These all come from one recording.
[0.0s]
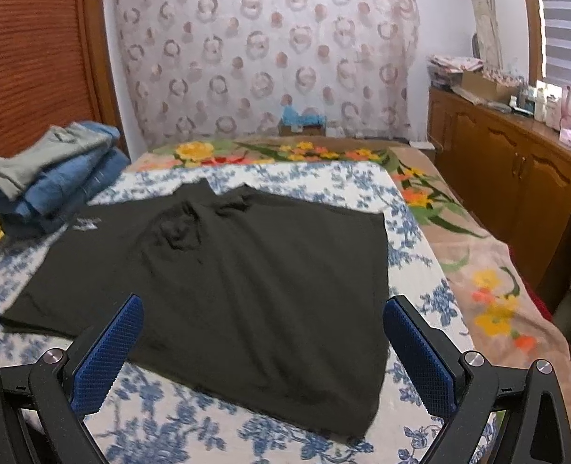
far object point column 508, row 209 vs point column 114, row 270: point column 508, row 209
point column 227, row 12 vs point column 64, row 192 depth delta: 49.2 inches
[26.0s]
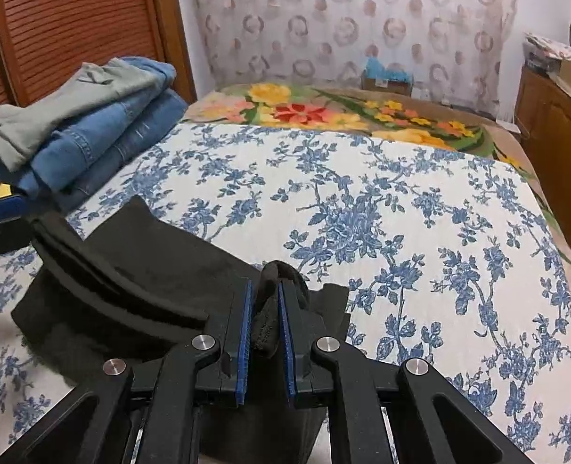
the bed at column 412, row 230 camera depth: 8.9 inches
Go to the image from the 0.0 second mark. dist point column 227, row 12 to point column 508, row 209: 84.2 inches
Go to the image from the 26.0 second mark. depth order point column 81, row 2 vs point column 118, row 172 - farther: point column 81, row 2
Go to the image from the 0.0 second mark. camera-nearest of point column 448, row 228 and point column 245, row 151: point column 448, row 228
